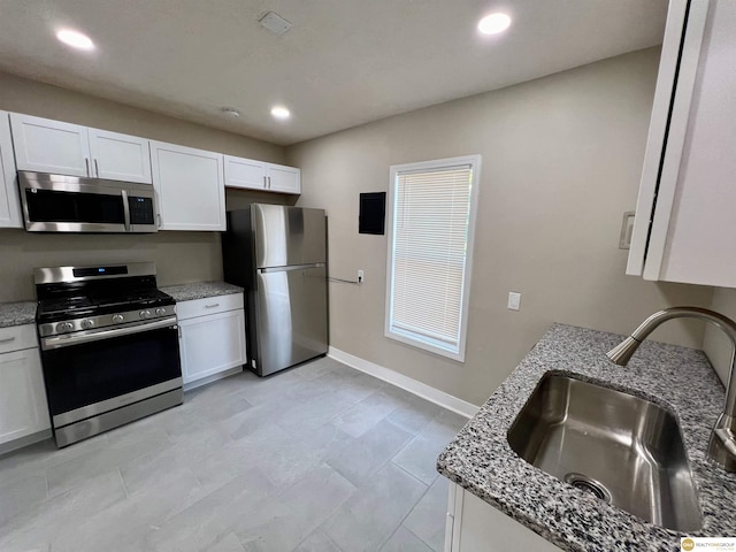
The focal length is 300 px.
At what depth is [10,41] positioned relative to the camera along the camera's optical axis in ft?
5.52

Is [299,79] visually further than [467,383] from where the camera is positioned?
No

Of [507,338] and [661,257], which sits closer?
[661,257]

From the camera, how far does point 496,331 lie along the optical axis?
2287 mm

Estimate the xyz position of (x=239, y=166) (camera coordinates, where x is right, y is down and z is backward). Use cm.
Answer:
(-133, -114, -308)

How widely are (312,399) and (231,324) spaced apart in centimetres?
110

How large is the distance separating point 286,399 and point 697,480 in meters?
2.57

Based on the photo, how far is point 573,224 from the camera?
1.90 meters

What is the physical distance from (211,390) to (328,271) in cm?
166

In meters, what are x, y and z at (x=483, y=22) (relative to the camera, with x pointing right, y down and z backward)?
(0.57, -1.25, -1.46)

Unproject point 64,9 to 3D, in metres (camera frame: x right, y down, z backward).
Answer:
(-1.45, -1.28, -1.42)

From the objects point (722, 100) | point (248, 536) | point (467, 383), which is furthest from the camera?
point (467, 383)

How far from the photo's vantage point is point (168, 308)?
7.94 feet

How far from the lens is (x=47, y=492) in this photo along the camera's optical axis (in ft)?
5.61

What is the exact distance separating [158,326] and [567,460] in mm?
2756

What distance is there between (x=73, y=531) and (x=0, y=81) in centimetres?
290

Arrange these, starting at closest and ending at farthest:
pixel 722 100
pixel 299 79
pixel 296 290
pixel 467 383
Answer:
pixel 722 100 < pixel 299 79 < pixel 467 383 < pixel 296 290

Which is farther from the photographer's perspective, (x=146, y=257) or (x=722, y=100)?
(x=146, y=257)

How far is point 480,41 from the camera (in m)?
1.61

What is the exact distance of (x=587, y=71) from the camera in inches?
69.7

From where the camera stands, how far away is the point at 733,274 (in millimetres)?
648

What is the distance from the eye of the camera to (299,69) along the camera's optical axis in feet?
6.32

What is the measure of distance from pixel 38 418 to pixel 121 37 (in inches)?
97.3
